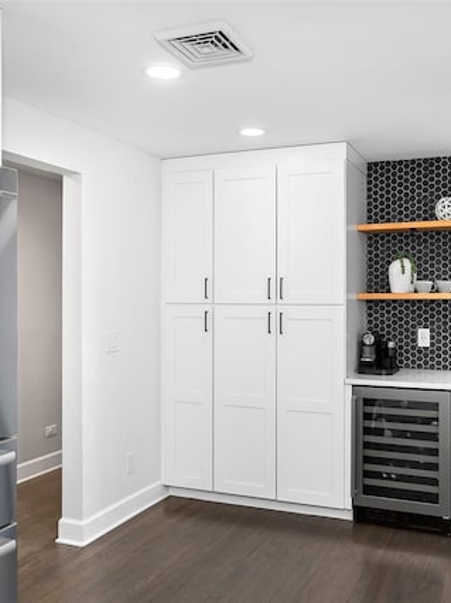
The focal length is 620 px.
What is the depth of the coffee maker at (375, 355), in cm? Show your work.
Edge pixels: (369, 330), (369, 374)
True span ≈ 28.7 cm
Apparent span = 374 - 330 = 44 px
Depth = focal length · true span / apparent span = 620 · 28.7 / 44 = 404.4 cm
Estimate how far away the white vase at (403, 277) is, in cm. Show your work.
Edge pixels: (401, 257), (401, 293)
True span ≈ 23.9 cm
Apparent span = 293 - 257 = 36 px
Depth = focal length · true span / apparent span = 620 · 23.9 / 36 = 411.6 cm
